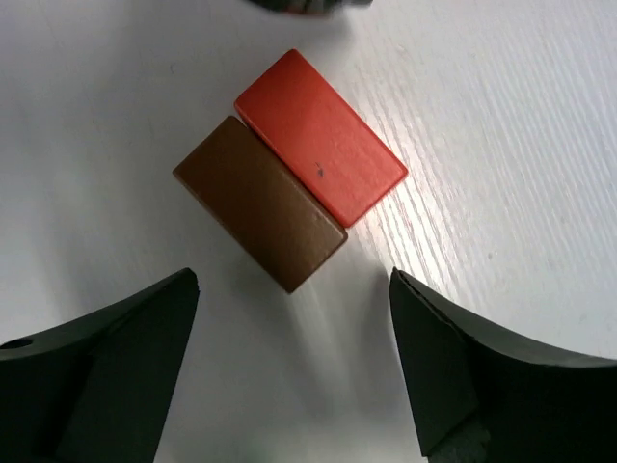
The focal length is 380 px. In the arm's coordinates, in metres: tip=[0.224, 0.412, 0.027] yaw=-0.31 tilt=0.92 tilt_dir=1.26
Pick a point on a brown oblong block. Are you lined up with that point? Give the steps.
Brown oblong block: pixel (238, 180)
Going straight down, the gripper lands at: (292, 279)
Offset right in the image: about -0.018 m
Offset up in the image: about 0.035 m
Image right, in the arm's axes = (cos(yaw), sin(yaw)) = (cos(-0.31), sin(-0.31)) = (0.952, -0.305)
Image up, in the arm's axes = (-sin(yaw), cos(yaw)) = (0.305, 0.952)
Move = offset right * image right + offset up * image up = -0.018 * (0.952, -0.305) + 0.035 * (0.305, 0.952) = (-0.006, 0.039) m
Target = tip + move = (0.224, 0.412) + (-0.006, 0.039) = (0.218, 0.451) m
Distance to move = sqrt((-0.006)^2 + 0.039^2) = 0.039 m
Lined up (within 0.02 m)? 0.039 >= 0.02, so no
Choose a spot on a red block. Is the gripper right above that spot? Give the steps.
Red block: pixel (313, 130)
Going straight down, the gripper lands at: (292, 279)
Offset right in the image: about 0.008 m
Offset up in the image: about 0.052 m
Image right, in the arm's axes = (cos(yaw), sin(yaw)) = (cos(-0.31), sin(-0.31)) = (0.952, -0.305)
Image up, in the arm's axes = (-sin(yaw), cos(yaw)) = (0.305, 0.952)
Move = offset right * image right + offset up * image up = 0.008 * (0.952, -0.305) + 0.052 * (0.305, 0.952) = (0.023, 0.047) m
Target = tip + move = (0.224, 0.412) + (0.023, 0.047) = (0.247, 0.459) m
Distance to move = sqrt(0.023^2 + 0.047^2) = 0.052 m
Lined up (within 0.02 m)? 0.052 >= 0.02, so no
